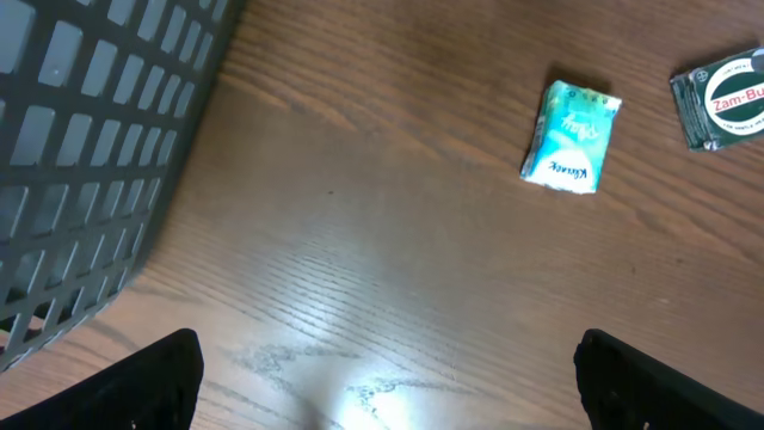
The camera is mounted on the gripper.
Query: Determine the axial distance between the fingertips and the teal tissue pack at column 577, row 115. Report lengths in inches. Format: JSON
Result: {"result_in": 8.5}
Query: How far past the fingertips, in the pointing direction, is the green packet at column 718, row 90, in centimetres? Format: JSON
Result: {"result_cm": 22.8}
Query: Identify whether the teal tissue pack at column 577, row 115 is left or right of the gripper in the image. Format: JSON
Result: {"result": "right"}
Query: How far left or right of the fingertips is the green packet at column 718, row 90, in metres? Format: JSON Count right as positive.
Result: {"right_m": 0.247}
